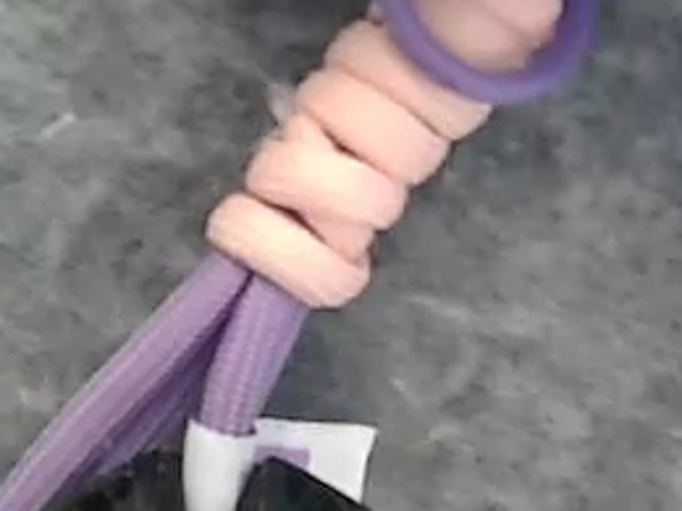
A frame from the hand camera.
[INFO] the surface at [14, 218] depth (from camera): 0.124 metres.
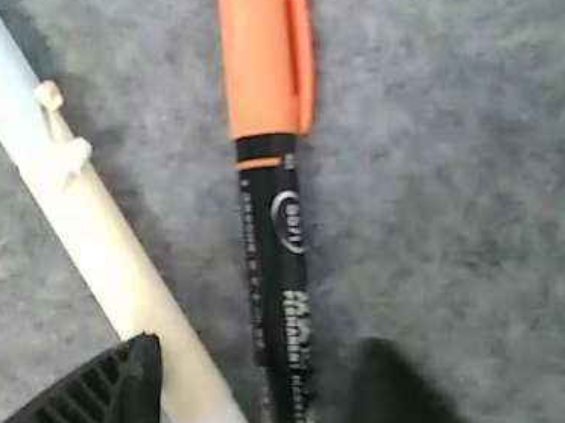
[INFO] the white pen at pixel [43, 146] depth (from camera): 0.122 metres.
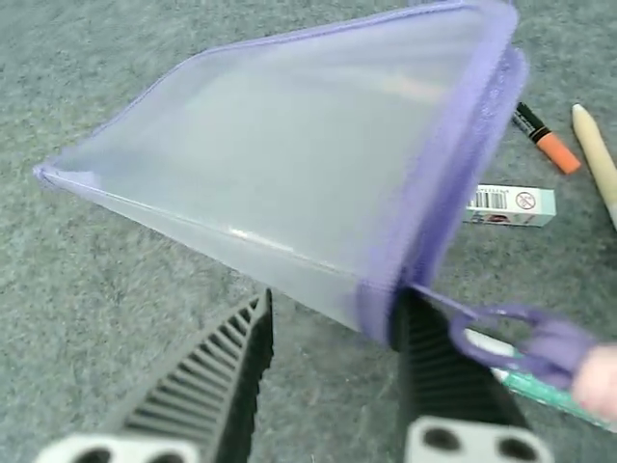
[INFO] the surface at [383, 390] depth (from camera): 0.211 metres.
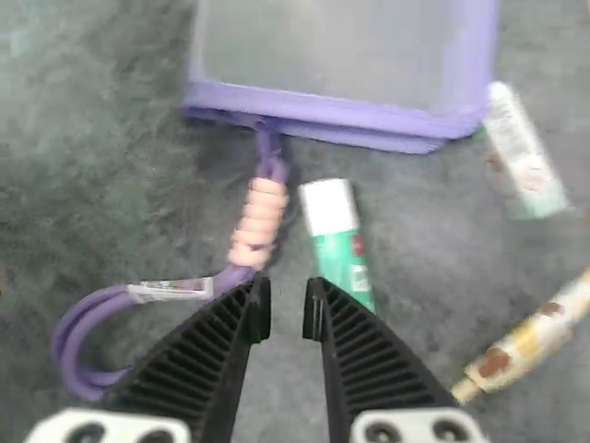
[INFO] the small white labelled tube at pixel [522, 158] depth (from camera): 0.175 metres.
